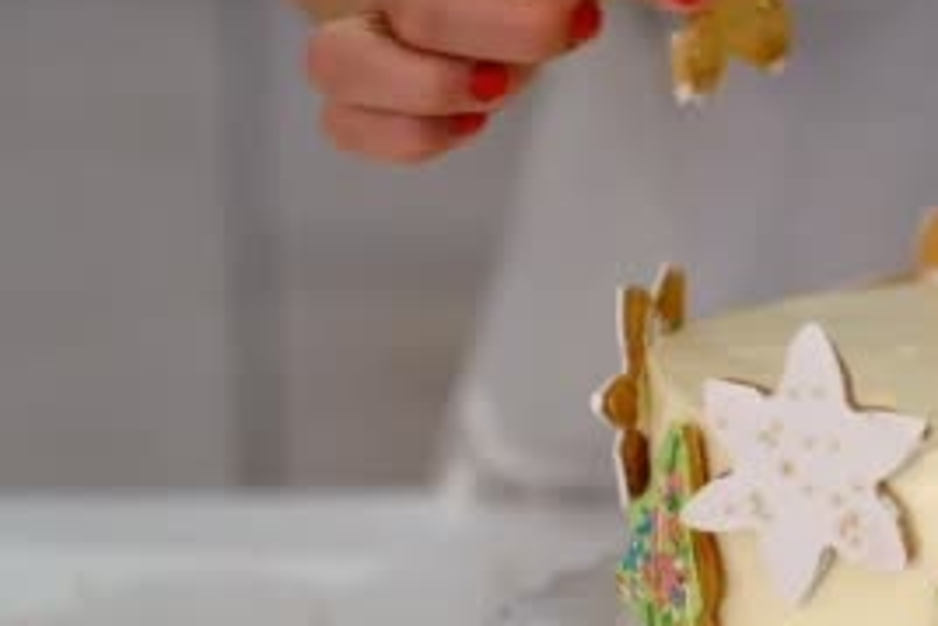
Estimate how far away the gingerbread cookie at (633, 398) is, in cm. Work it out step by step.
Edges: (678, 265), (626, 501)
True size ≈ 6.5 cm
Size in pixels = √((678 − 626)² + (501 − 265)²) = 242 px
Focal length ≈ 5150 px
Depth = focal length × true size ÷ size in pixels = 5150 × 6.5 ÷ 242 = 138.3 cm
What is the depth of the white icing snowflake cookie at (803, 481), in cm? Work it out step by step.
Edges: (803, 324), (803, 602)
True size ≈ 6.9 cm
Size in pixels = 602 − 324 = 278 px
Depth = focal length × true size ÷ size in pixels = 5150 × 6.9 ÷ 278 = 127.8 cm
